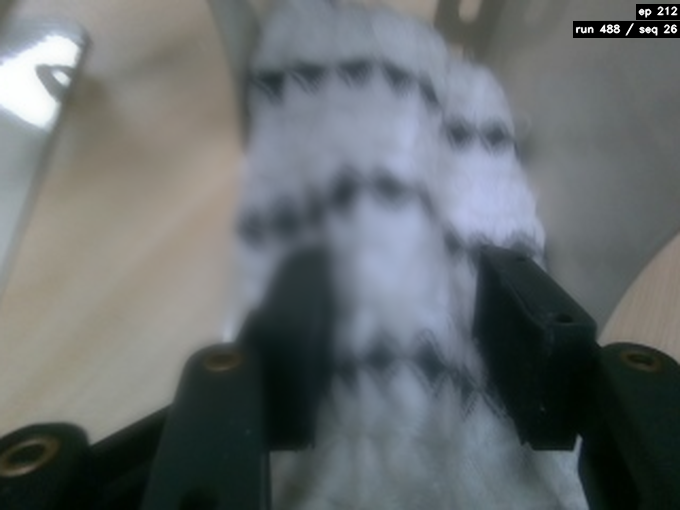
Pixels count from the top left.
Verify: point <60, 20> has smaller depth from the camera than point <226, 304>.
No
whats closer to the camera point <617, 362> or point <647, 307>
Point <617, 362>
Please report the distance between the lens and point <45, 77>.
6.4in
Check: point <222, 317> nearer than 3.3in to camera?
No
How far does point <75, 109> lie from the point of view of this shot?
6.2in
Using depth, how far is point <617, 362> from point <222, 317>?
3.6in
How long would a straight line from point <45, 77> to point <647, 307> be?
8.3in
